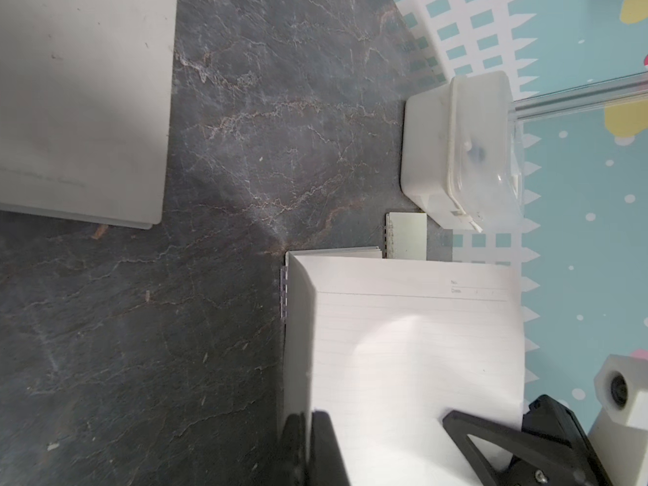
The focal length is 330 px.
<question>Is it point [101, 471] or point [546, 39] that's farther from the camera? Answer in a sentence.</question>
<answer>Of the pair point [101, 471] and point [546, 39], the one farther out is point [546, 39].</answer>
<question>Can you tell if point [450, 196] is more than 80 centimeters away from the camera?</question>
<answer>no</answer>
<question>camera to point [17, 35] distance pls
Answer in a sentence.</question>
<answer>Seen from the camera, point [17, 35] lies at a depth of 12.6 centimeters.</answer>
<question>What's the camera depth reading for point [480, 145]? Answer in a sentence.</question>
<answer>Point [480, 145] has a depth from the camera of 43.0 centimeters.</answer>
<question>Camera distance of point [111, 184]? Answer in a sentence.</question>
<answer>The camera is separated from point [111, 184] by 15.0 centimeters.</answer>
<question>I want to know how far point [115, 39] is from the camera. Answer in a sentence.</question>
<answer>The depth of point [115, 39] is 15.7 centimeters.</answer>
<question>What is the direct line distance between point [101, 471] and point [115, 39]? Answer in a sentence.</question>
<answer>A straight line from point [101, 471] to point [115, 39] would be 19.8 centimeters long.</answer>
